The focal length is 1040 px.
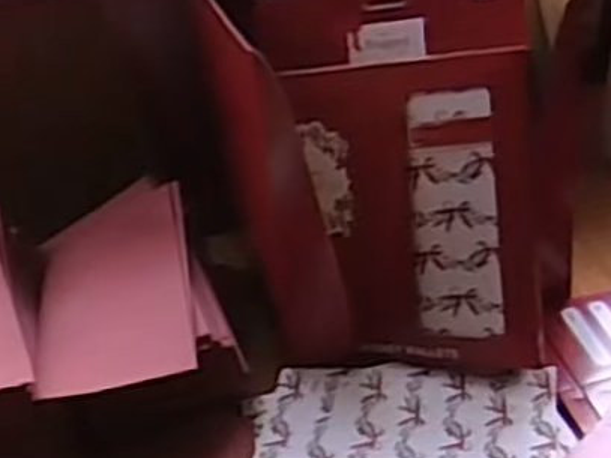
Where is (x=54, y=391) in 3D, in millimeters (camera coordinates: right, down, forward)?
(-139, 93, 598)

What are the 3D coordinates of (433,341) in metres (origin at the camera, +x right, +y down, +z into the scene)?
(0.081, 0.071, 0.642)

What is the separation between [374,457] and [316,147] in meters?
0.20

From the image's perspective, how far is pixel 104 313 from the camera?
2.112 feet

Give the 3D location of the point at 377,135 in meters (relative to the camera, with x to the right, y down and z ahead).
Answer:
(0.046, -0.056, 0.639)

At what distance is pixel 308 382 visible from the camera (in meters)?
0.65

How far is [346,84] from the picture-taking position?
645 mm

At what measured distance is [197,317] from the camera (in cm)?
62.2

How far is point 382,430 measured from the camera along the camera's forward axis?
605mm

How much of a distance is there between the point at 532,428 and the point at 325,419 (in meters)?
0.12

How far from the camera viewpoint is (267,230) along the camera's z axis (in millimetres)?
651

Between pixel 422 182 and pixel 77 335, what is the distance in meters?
0.23

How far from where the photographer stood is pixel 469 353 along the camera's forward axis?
63.0 cm

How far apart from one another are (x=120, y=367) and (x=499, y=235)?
23.1 centimetres

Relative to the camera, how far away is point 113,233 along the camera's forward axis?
71.0 centimetres

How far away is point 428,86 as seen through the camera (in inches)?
24.13
